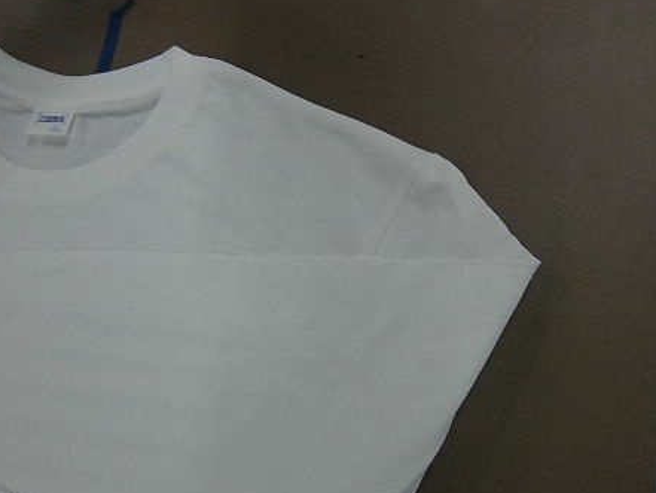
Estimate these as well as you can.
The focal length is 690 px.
camera proximity the spot at x=329, y=36 vs the spot at x=566, y=480	spot at x=566, y=480
range to the spot at x=142, y=486 (centimetres)	41.3
lens-to-spot at x=128, y=218 distance (centimetres)	47.0
the spot at x=490, y=163 z distance from camera (centimetres)	43.9
the spot at x=142, y=486 ↔ the spot at x=128, y=218 distance (centimetres)	17.2
the spot at x=45, y=175 depth from viewpoint (centimetres)	49.0
lens-to-spot at x=127, y=160 distance (centimetres)	48.4
